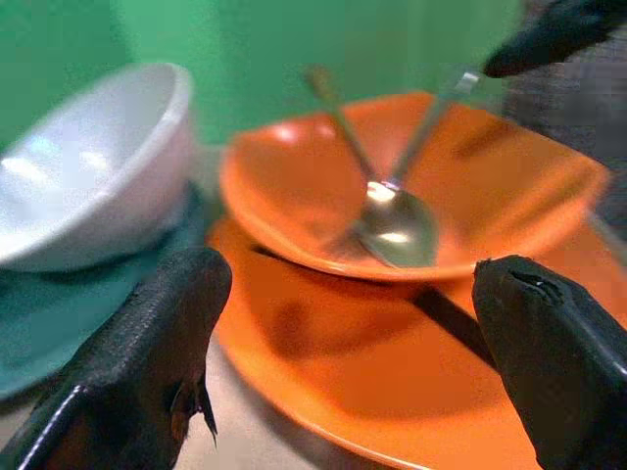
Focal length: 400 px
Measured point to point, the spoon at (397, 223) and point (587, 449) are 16 cm apart.
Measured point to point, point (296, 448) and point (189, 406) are 9 cm apart.
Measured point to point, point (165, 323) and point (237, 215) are 12 cm apart.
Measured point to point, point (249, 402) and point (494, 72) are 19 cm apart.
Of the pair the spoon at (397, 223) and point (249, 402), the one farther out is the spoon at (397, 223).
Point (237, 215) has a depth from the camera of 18 cm.
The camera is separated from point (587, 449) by 6 cm.
